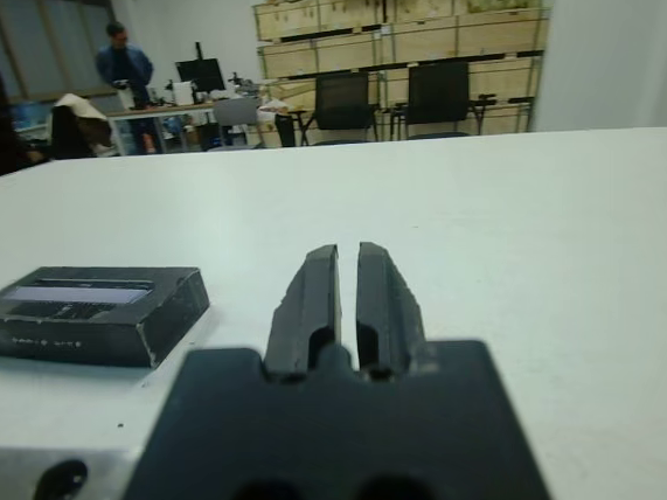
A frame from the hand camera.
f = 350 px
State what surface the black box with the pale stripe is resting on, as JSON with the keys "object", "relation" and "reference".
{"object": "black box with a pale stripe", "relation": "on", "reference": "white table"}
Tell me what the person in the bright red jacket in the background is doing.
The person's jacket is dark blue, not bright red, and they are standing by a desk, looking down.
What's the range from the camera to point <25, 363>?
0.184 metres
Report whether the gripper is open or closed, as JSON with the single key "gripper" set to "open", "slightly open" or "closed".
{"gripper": "slightly open"}
